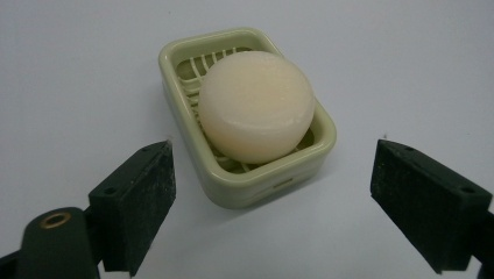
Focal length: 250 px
The round cream soap seen at (256, 105) — how wide is it in reality? -> Roughly 6.5cm.
Judging from the image, how far is the round cream soap seen at (256, 105) from the soap dish seen at (233, 192)? -> Roughly 4.9cm.
